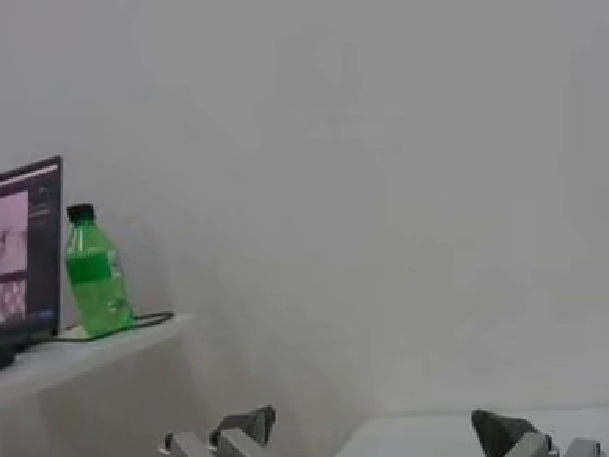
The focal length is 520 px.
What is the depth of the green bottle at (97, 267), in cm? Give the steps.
Real span ~ 6.5 cm
Opposite edges: (67, 276), (119, 261)
Span in pixels = sqrt((119 - 67)**2 + (276 - 261)**2) = 54 px
Distance from the camera = focal length * real span / span in pixels = 520 * 6.5 / 54 = 62.6 cm
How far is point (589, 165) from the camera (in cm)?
61.0
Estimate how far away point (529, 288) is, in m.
0.659
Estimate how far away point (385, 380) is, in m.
0.757
